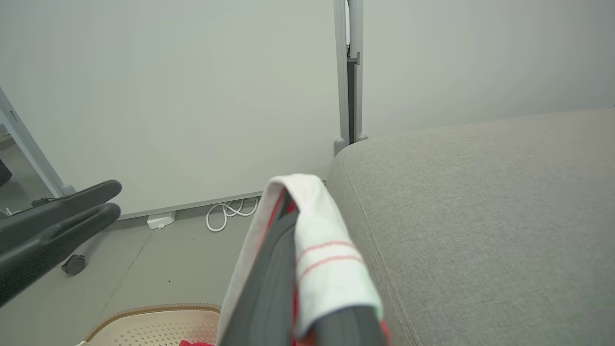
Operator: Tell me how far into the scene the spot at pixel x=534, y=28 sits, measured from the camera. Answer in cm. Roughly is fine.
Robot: About 66 cm.
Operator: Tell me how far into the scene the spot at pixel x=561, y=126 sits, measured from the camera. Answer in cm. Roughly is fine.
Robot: The spot at pixel x=561, y=126 sits about 42 cm away.
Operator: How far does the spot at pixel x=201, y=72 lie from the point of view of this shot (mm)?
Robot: Around 653 mm.
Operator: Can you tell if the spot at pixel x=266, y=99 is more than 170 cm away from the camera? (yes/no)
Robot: No.
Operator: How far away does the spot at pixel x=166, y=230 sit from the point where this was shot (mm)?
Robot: The depth is 874 mm.
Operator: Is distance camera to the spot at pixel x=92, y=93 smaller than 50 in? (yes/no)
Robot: Yes.
